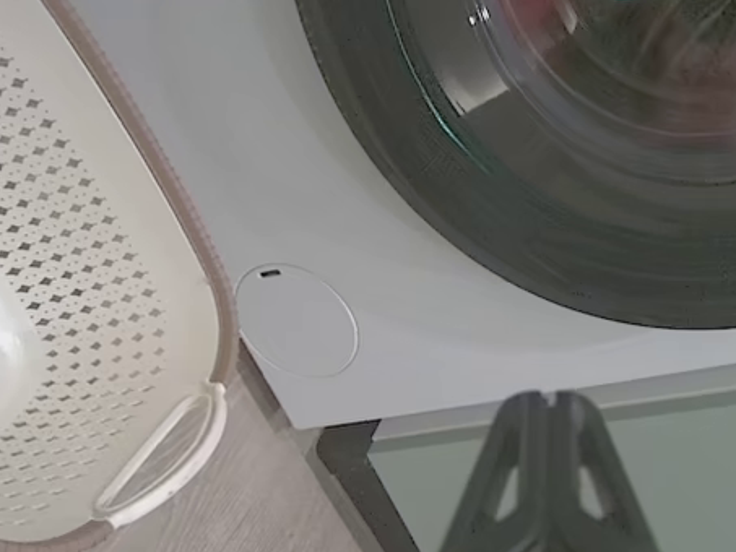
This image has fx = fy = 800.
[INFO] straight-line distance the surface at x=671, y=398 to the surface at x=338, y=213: 0.305 metres.
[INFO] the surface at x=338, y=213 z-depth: 0.648 metres.
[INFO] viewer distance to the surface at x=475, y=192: 0.541 metres.
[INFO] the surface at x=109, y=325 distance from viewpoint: 0.582 metres.
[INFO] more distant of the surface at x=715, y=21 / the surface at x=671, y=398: The surface at x=671, y=398.
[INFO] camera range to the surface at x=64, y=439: 0.533 metres.
